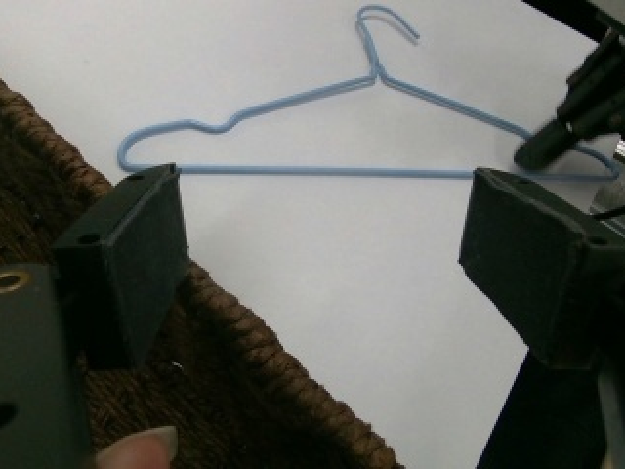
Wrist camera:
Q1. Can you tell how far the spot at pixel (x=110, y=425) is from the camera?
A1. roughly 7.2 in

Q2. Give the depth of the spot at pixel (x=186, y=391) relative to the camera.
A2. roughly 7.7 in

Q3. which one closer to camera, the spot at pixel (x=409, y=385) or the spot at pixel (x=280, y=92)?
A3. the spot at pixel (x=409, y=385)

Q4. Looking at this photo, what's the depth of the spot at pixel (x=583, y=321)?
A4. roughly 3.2 in

Q5. Which of the two, the spot at pixel (x=528, y=167) or the spot at pixel (x=487, y=231), is further from the camera?
A5. the spot at pixel (x=528, y=167)

Q6. Give the 3D distance separating the spot at pixel (x=528, y=167) and the spot at pixel (x=409, y=385).
A6. roughly 7.8 in

